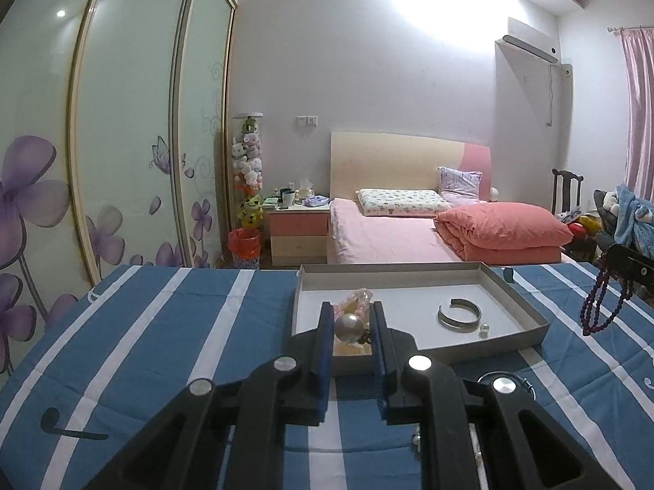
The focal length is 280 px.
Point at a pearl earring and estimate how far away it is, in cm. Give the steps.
Pixel: (349, 327)
Endpoints: (350, 313), (350, 343)
Size in the image = 343 − 313 = 30 px
Physical size ≈ 1.3 cm
Distance = focal length × physical size ÷ size in the image = 280 × 1.3 ÷ 30 = 12.1 cm
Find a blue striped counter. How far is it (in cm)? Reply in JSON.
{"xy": [172, 337], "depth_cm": 29.0}
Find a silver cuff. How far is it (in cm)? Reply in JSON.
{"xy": [459, 317], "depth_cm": 37.3}
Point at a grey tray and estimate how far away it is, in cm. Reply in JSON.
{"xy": [511, 294], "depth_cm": 38.3}
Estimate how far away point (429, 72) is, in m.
2.048
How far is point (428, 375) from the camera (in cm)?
7.1
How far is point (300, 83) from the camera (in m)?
1.973
